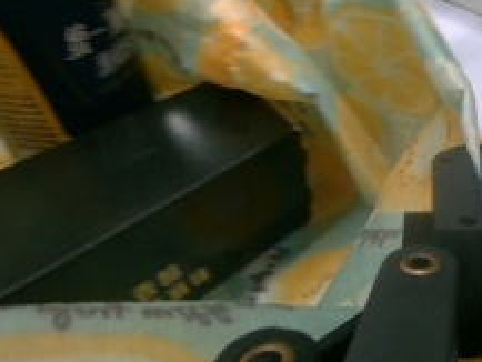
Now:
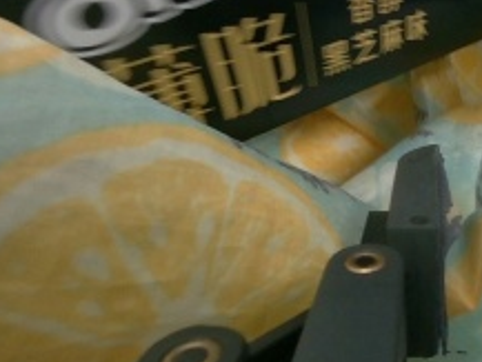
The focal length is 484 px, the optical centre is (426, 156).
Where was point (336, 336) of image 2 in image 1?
on the gripper
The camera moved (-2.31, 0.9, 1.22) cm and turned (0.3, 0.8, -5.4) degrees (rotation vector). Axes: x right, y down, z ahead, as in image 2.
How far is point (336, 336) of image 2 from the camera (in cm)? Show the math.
Same point in image 1: it moves with the camera, so can't triangulate
Estimated depth ~ 5.4 cm
